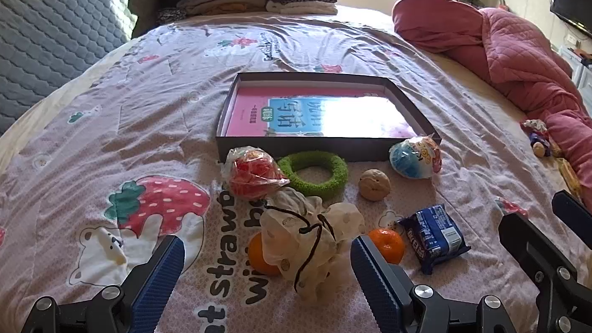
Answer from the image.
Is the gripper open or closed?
It is open.
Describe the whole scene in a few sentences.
A bed is covered with a pale pink sheet printed with strawberries and a white bear. On it are a shallow dark-rimmed box with something pink and blue inside, a fuzzy green ring, a walnut, orange fruit, a blue packet and other small wrapped items. A pink quilt is bunched up on the right, and the gripper's dark jaws reach in from the bottom.
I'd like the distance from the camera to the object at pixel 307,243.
The scene depth at the object at pixel 307,243 is 0.172 m.
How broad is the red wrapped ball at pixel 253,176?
The red wrapped ball at pixel 253,176 measures 0.048 m across.
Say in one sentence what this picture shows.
A gripper is held over a bed where several small objects lie in front of a shallow dark-rimmed box.
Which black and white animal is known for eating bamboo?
The giant panda.
